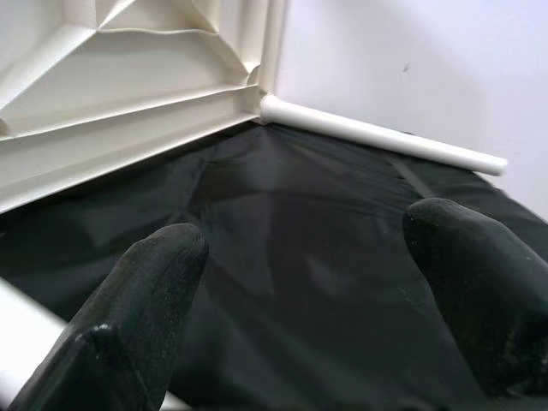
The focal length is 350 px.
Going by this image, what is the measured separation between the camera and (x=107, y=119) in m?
0.306

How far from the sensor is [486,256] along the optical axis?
0.068 metres

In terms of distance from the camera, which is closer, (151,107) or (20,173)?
(20,173)

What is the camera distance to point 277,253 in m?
0.259

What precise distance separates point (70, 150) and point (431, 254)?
291 millimetres

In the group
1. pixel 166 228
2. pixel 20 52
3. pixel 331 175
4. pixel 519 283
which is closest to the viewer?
pixel 519 283

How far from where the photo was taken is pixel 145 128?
0.353 m

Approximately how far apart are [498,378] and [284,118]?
46.4 cm

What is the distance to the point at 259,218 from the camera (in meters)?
0.296

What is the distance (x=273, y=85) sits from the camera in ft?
1.798

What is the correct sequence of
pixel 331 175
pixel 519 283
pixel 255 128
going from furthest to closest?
pixel 255 128 > pixel 331 175 > pixel 519 283

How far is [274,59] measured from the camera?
530 mm

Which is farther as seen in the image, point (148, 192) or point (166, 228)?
point (148, 192)

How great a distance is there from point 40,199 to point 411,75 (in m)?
0.548

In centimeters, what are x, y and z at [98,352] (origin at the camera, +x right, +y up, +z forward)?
(-2.9, -2.5, 5.7)

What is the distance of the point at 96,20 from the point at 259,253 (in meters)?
0.218

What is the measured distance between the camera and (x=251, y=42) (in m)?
0.469

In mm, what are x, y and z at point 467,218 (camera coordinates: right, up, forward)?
(45, -4, 80)

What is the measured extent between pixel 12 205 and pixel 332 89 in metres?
0.462

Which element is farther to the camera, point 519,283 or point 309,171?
point 309,171

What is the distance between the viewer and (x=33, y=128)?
0.250 m

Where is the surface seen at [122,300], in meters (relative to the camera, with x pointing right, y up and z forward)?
(-0.027, -0.018, 0.062)

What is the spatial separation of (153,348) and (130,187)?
0.894 feet
